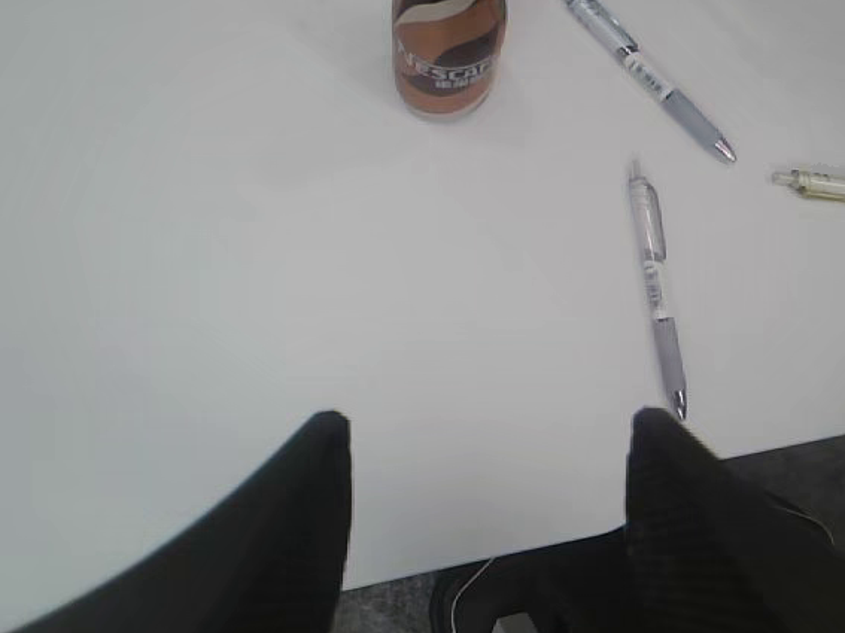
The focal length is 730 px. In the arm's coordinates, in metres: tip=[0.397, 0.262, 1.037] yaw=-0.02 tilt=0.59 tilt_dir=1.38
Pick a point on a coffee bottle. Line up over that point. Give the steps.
Coffee bottle: at (449, 11)
Where the gripper would land: (427, 436)
Error right in the picture ≈ 0.002 m
Error up in the picture ≈ 0.186 m
Picture right, in the arm's axes = (cos(yaw), sin(yaw)) = (cos(-0.02), sin(-0.02)) = (1.000, -0.020)
Picture up, in the arm's axes = (-sin(yaw), cos(yaw)) = (0.020, 1.000)
Move = error right * picture right + error up * picture up = 0.002 * (1.000, -0.020) + 0.186 * (0.020, 1.000) = (0.006, 0.186) m
Goal = tip + move = (0.397, 0.262) + (0.006, 0.186) = (0.403, 0.448) m
Distance to move = sqrt(0.006^2 + 0.186^2) = 0.186 m
Lined up to begin with (within 0.02 m)? 0.186 >= 0.02, so no
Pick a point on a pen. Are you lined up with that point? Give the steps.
Pen: at (587, 9)
Where the gripper would land: (427, 436)
Error right in the picture ≈ 0.092 m
Error up in the picture ≈ 0.252 m
Picture right, in the arm's axes = (cos(yaw), sin(yaw)) = (cos(-0.02), sin(-0.02)) = (1.000, -0.020)
Picture up, in the arm's axes = (-sin(yaw), cos(yaw)) = (0.020, 1.000)
Move = error right * picture right + error up * picture up = 0.092 * (1.000, -0.020) + 0.252 * (0.020, 1.000) = (0.097, 0.250) m
Goal = tip + move = (0.397, 0.262) + (0.097, 0.250) = (0.494, 0.512) m
Distance to move = sqrt(0.097^2 + 0.250^2) = 0.268 m
Lined up (within 0.02 m)? 0.268 >= 0.02, so no
